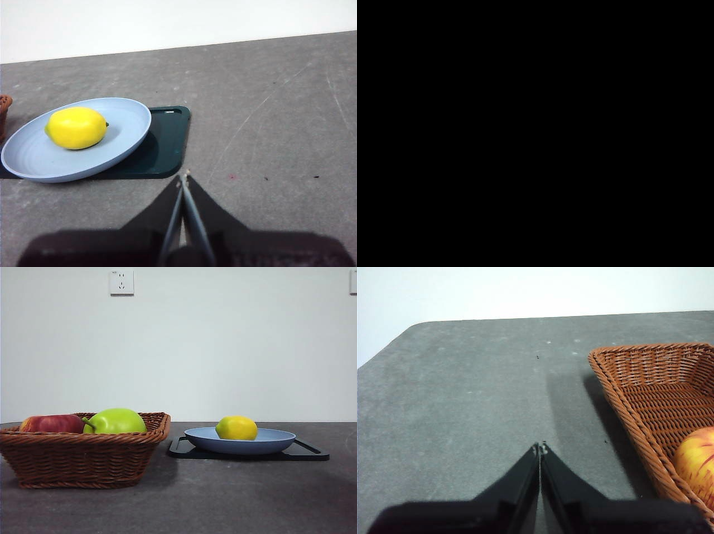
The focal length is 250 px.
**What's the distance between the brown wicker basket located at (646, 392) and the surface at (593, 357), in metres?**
0.094 metres

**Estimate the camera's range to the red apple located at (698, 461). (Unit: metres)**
0.189 metres

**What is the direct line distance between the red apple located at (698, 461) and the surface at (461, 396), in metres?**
0.314 metres

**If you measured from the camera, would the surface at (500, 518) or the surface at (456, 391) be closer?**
the surface at (500, 518)

